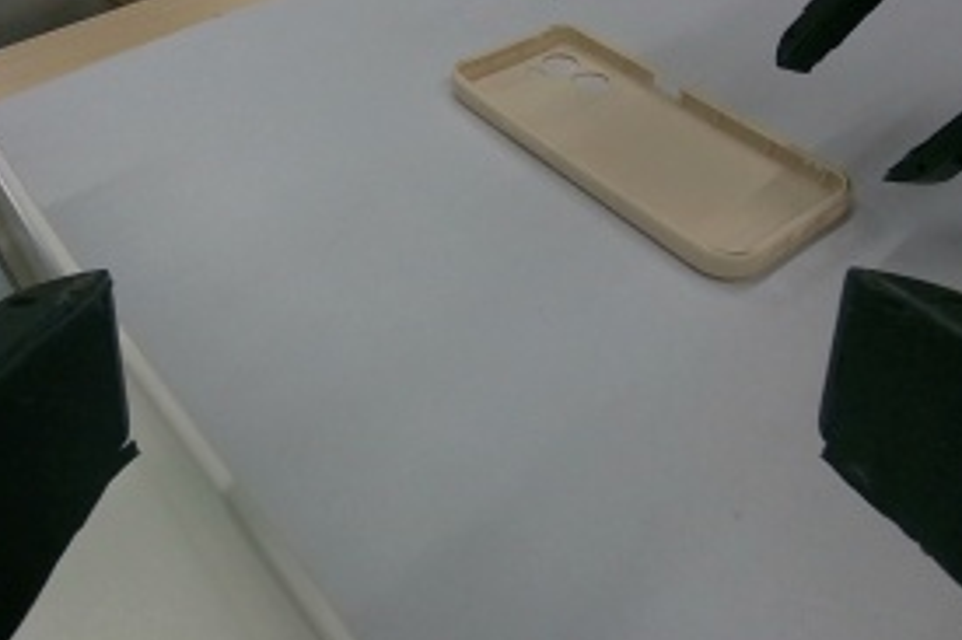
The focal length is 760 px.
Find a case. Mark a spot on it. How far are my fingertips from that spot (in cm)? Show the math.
Where the fingertips would meet: pixel (476, 295), depth ≈ 11.4 cm
Case: pixel (652, 148), depth ≈ 33.0 cm
Ahead = object depth - fingertip depth = 33.0 - 11.4 = 21.6 cm
Right of the fingertips ≈ 9.5 cm
Down from the fingertips ≈ -5.0 cm
Straight-line distance = √(ahead² + right² + down²) = √(21.6² + 9.5² + (-5.0)²) = 24.1 cm
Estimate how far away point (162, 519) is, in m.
0.21
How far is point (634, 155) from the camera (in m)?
0.33
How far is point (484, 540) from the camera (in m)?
0.20
